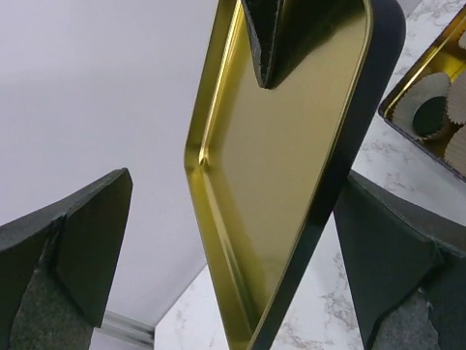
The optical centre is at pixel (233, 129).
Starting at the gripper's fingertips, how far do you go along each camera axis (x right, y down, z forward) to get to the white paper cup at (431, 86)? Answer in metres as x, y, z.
0.222, -0.066, 0.269
